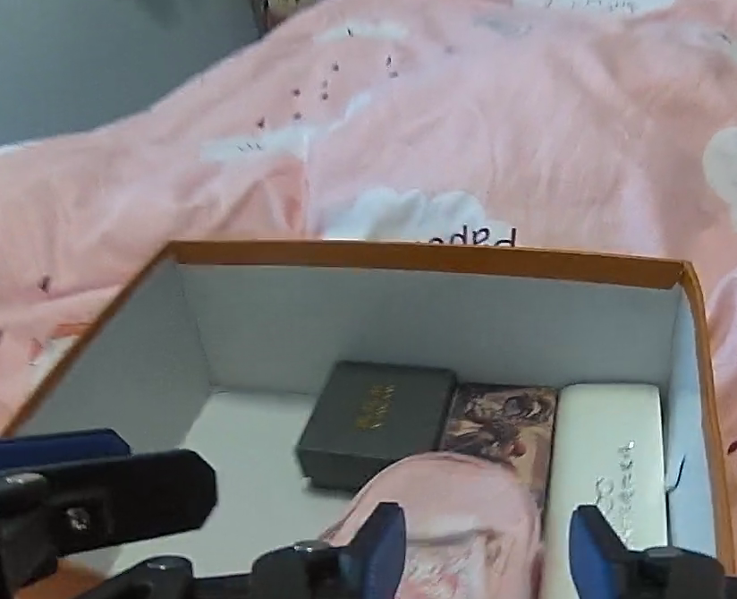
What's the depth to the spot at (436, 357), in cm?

Approximately 37.8 cm.

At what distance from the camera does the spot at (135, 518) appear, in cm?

Approximately 12.8 cm.

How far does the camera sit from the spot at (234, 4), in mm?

Approximately 1990 mm.

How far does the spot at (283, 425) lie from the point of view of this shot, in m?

Approximately 0.408 m.

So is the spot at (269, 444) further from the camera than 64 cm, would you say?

No.

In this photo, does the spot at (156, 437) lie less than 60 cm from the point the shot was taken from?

Yes.

